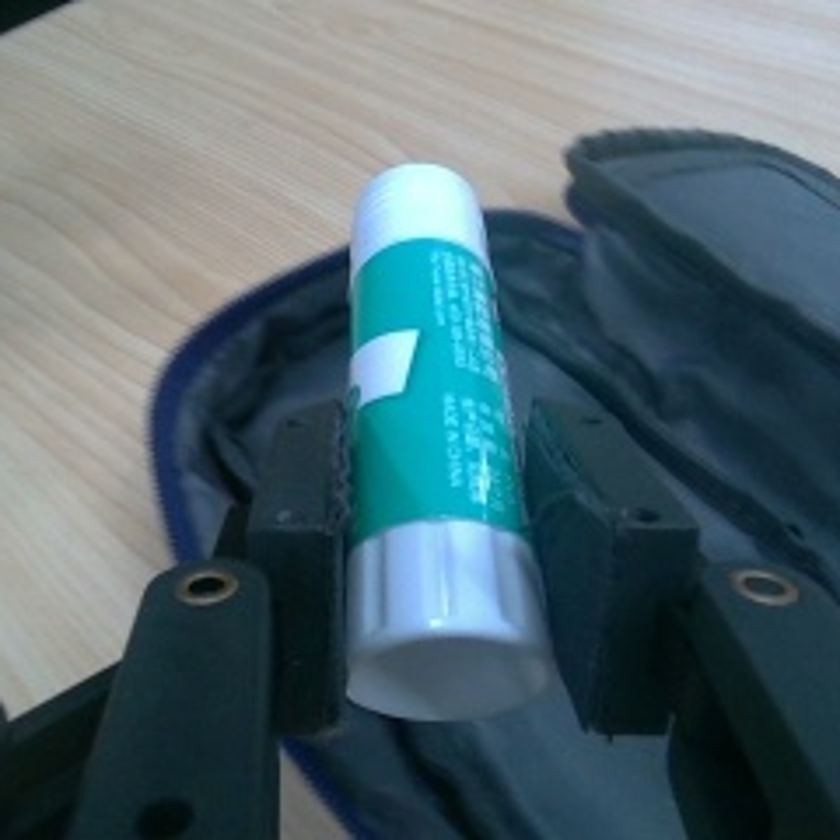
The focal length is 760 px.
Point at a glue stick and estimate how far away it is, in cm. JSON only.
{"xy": [449, 638], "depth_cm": 7.4}
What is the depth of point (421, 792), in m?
0.14
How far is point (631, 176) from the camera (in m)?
0.22
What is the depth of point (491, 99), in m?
0.32
